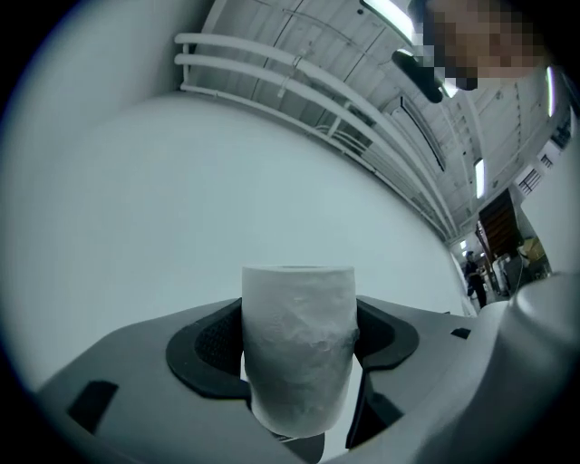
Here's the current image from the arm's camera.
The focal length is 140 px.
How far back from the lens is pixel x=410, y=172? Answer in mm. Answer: The picture puts pixel x=410, y=172 at a depth of 1206 mm.
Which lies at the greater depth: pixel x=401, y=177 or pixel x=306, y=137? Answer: For pixel x=401, y=177 versus pixel x=306, y=137, the deeper object is pixel x=401, y=177.
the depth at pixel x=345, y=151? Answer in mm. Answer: Seen from the camera, pixel x=345, y=151 lies at a depth of 1081 mm.
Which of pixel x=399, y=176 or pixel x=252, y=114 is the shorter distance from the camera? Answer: Of the two, pixel x=399, y=176 and pixel x=252, y=114, the one nearest the camera is pixel x=252, y=114.
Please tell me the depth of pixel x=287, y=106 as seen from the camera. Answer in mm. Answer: The camera depth at pixel x=287, y=106 is 1058 mm.
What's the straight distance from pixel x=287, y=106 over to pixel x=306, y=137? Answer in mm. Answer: The distance of pixel x=287, y=106 from pixel x=306, y=137 is about 469 mm.
